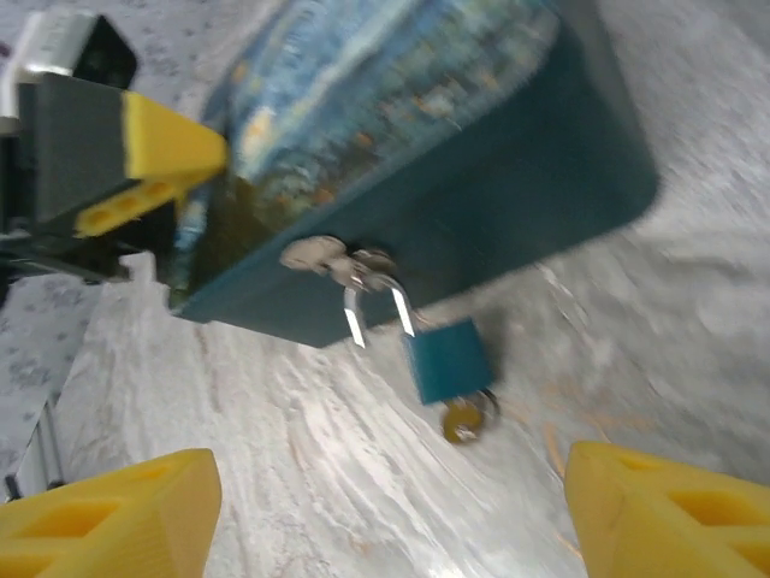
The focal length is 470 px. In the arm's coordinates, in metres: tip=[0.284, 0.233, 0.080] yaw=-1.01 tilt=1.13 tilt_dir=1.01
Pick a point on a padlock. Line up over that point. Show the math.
Padlock: at (448, 359)
Where the gripper would land: (548, 488)
Error right in the image: about -0.017 m
Error up in the image: about 0.038 m
Image right, in the arm's axes = (cos(yaw), sin(yaw)) = (cos(-1.01), sin(-1.01)) = (0.532, -0.847)
Image up, in the arm's axes = (-sin(yaw), cos(yaw)) = (0.847, 0.532)
Move = error right * image right + error up * image up = -0.017 * (0.532, -0.847) + 0.038 * (0.847, 0.532) = (0.023, 0.035) m
Goal = tip + move = (0.284, 0.233) + (0.023, 0.035) = (0.307, 0.268) m
Length of the move = sqrt(0.023^2 + 0.035^2) = 0.042 m
Lined up to begin with (within 0.02 m)? 0.042 >= 0.02, so no
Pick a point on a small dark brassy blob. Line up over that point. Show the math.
Small dark brassy blob: at (465, 419)
Where the gripper would land: (548, 488)
Error right in the image: about -0.023 m
Error up in the image: about 0.023 m
Image right, in the arm's axes = (cos(yaw), sin(yaw)) = (cos(-1.01), sin(-1.01)) = (0.532, -0.847)
Image up, in the arm's axes = (-sin(yaw), cos(yaw)) = (0.847, 0.532)
Move = error right * image right + error up * image up = -0.023 * (0.532, -0.847) + 0.023 * (0.847, 0.532) = (0.007, 0.032) m
Goal = tip + move = (0.284, 0.233) + (0.007, 0.032) = (0.291, 0.265) m
Length of the move = sqrt(0.007^2 + 0.032^2) = 0.033 m
Lined up to begin with (within 0.02 m)? 0.033 >= 0.02, so no
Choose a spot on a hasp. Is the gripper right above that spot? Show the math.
Hasp: at (327, 254)
Where the gripper would land: (548, 488)
Error right in the image: about -0.027 m
Error up in the image: about 0.063 m
Image right, in the arm's axes = (cos(yaw), sin(yaw)) = (cos(-1.01), sin(-1.01)) = (0.532, -0.847)
Image up, in the arm's axes = (-sin(yaw), cos(yaw)) = (0.847, 0.532)
Move = error right * image right + error up * image up = -0.027 * (0.532, -0.847) + 0.063 * (0.847, 0.532) = (0.039, 0.056) m
Goal = tip + move = (0.284, 0.233) + (0.039, 0.056) = (0.323, 0.289) m
Length of the move = sqrt(0.039^2 + 0.056^2) = 0.068 m
Lined up (within 0.02 m)? 0.068 >= 0.02, so no
